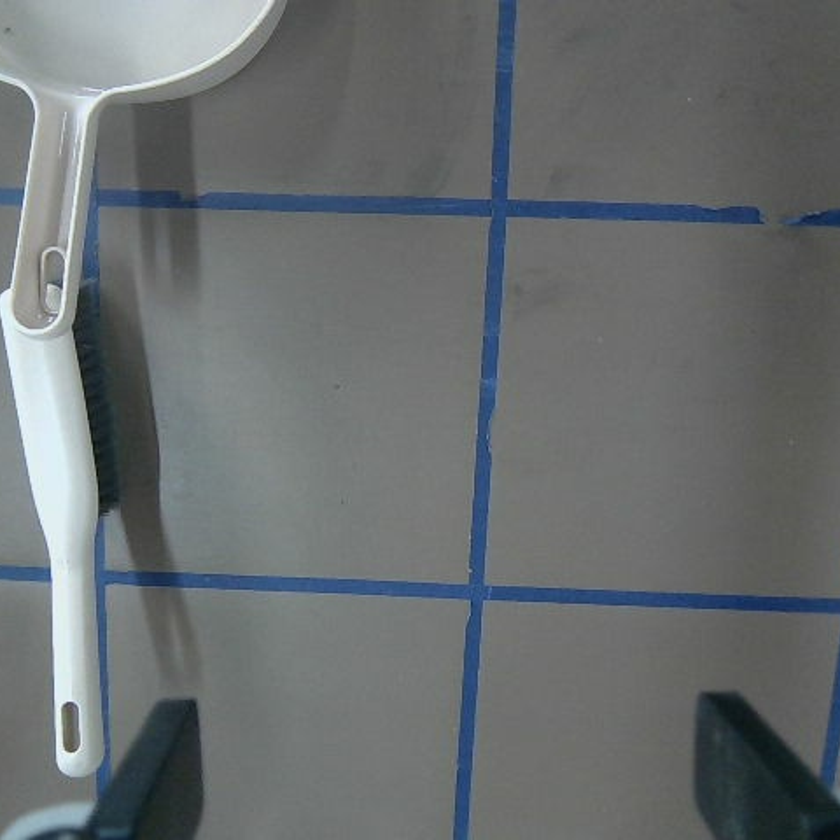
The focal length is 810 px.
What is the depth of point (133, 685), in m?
0.535
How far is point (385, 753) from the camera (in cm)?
53.7
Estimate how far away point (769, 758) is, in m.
0.120
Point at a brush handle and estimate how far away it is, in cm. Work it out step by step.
Location: (42, 363)
Edge pixels: (40, 338), (95, 768)
Span in the image = sqrt((95 - 40)^2 + (768 - 338)^2) = 434 px
True span: about 24.9 cm
Depth = focal length * true span / span in the image = 810 * 24.9 / 434 = 46.5 cm
